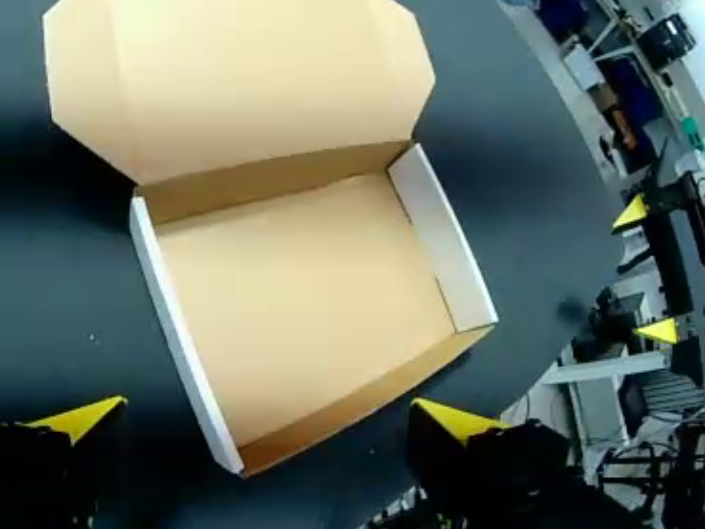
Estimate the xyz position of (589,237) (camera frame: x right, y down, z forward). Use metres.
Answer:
(0.333, -0.035, 0.491)

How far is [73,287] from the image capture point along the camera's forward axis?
0.173m

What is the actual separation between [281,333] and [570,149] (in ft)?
1.765

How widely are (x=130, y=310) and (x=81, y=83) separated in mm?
120

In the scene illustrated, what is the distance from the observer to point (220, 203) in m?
0.223

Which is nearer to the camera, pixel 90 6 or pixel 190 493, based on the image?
pixel 90 6

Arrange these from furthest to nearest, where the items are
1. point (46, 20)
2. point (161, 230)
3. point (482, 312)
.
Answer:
point (482, 312), point (161, 230), point (46, 20)

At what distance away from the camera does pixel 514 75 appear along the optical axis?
20.28 inches

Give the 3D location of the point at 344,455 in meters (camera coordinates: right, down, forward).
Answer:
(-0.001, 0.117, 0.230)

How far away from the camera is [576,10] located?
3.026m

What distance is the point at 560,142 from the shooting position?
0.529 metres

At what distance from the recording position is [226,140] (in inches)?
7.57

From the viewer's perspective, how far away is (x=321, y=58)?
0.222 meters

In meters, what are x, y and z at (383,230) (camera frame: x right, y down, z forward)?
(0.022, -0.024, 0.286)

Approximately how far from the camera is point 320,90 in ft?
0.732

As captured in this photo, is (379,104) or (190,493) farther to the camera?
(379,104)

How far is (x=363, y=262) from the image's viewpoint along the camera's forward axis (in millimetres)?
270

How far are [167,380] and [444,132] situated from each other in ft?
1.042

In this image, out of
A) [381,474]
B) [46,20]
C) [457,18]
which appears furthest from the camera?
[457,18]

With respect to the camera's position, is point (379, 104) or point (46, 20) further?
point (379, 104)

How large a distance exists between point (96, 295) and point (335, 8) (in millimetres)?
231

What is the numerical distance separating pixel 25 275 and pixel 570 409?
2.083 m

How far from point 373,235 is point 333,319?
0.069m
